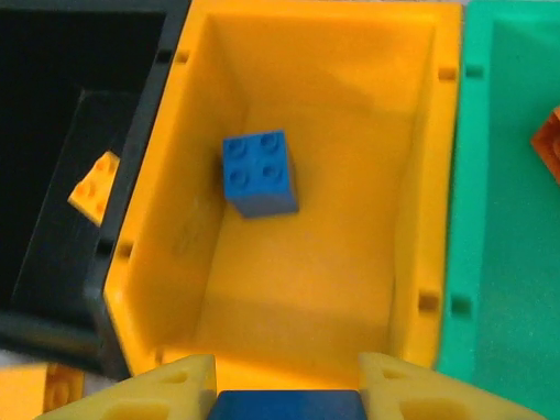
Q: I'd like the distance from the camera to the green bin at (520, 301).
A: 20.5 centimeters
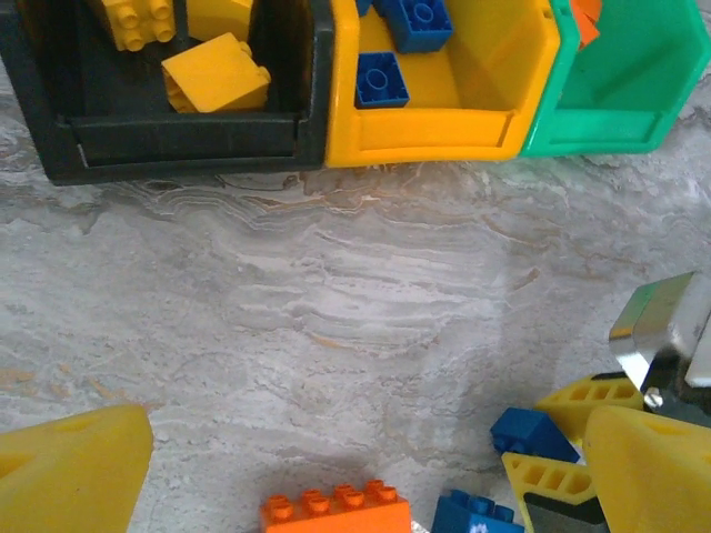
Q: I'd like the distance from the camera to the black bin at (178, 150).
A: 19.2 centimeters
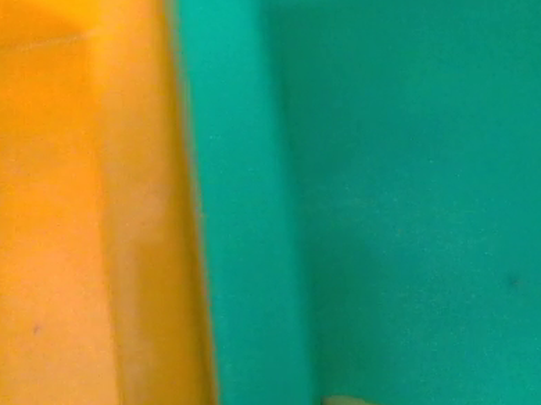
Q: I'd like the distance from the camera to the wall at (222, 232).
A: 6.2 centimeters
